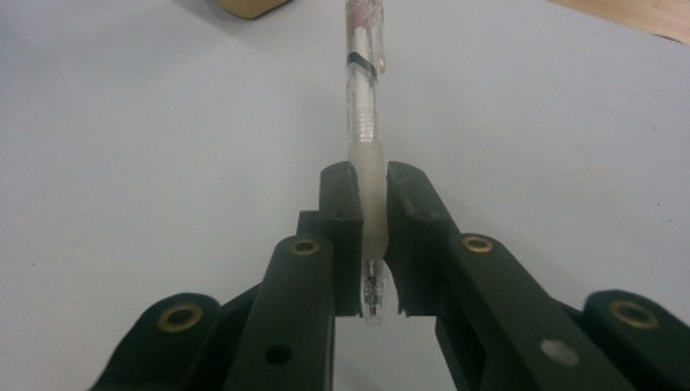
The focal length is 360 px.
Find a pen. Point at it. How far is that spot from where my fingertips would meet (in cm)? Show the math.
Where the fingertips would meet: at (372, 215), depth: about 11.2 cm
Pen: at (370, 157), depth: about 10.4 cm
Forward = object depth - fingertip depth = 10.4 - 11.2 = -0.8 cm
Right of the fingertips: about -0.1 cm
Down from the fingertips: about -1.8 cm
Straight-line distance = sqrt(forward^2 + right^2 + down^2) = sqrt((-0.8)^2 + (-0.1)^2 + (-1.8)^2) = 2.0 cm
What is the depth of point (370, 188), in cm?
10.1
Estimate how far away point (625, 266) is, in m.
0.150
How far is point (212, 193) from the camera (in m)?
0.182
